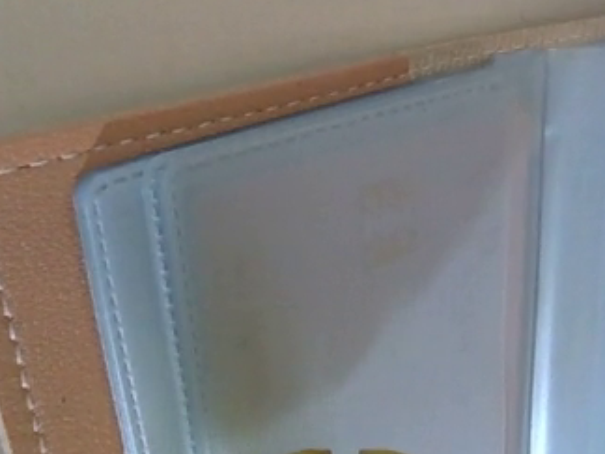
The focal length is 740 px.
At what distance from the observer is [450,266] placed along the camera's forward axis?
0.355ft

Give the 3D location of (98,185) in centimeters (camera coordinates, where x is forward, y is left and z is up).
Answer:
(7.6, 2.1, 0.4)

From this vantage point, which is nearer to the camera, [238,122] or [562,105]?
[238,122]

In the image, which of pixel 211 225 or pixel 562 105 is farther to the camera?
pixel 562 105

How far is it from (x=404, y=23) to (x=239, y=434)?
58 millimetres

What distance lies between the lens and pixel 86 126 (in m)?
0.08

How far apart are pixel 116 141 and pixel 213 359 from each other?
0.095ft

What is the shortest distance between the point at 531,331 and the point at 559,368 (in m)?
0.01

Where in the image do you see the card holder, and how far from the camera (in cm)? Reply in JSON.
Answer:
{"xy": [368, 271], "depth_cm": 9.9}

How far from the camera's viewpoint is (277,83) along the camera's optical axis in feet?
0.29

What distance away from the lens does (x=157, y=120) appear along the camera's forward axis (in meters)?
0.08

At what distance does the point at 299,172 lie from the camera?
0.09 m

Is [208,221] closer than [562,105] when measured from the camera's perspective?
Yes

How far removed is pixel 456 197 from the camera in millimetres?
104

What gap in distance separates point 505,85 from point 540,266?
0.03 m

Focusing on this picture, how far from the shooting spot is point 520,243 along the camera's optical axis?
0.12 meters

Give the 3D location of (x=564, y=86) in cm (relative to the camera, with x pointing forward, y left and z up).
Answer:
(11.0, -4.0, 2.1)

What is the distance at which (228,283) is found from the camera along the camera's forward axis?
87 millimetres
